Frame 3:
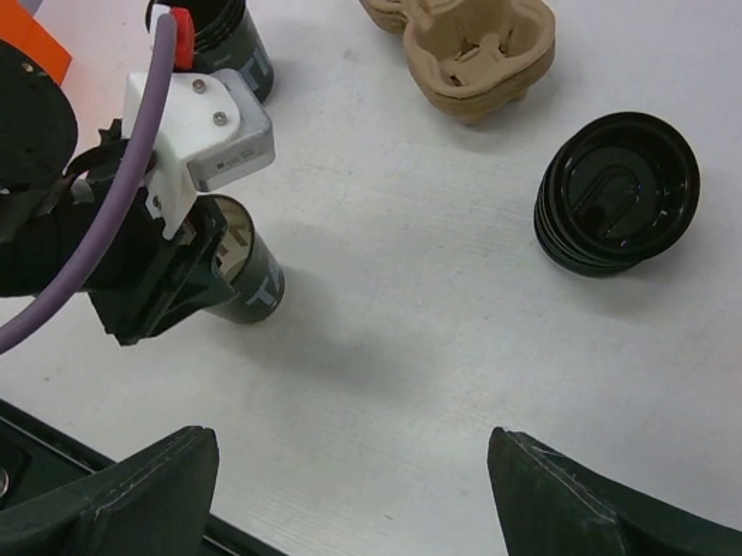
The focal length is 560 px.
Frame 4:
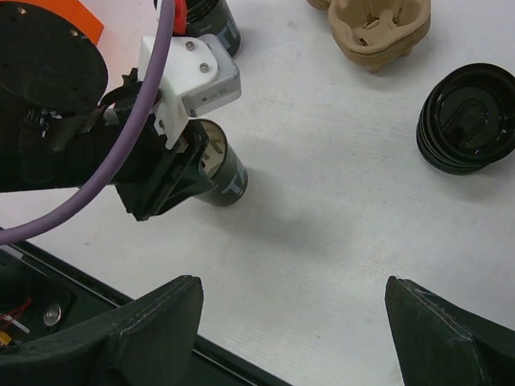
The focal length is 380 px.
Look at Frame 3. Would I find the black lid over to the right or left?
right
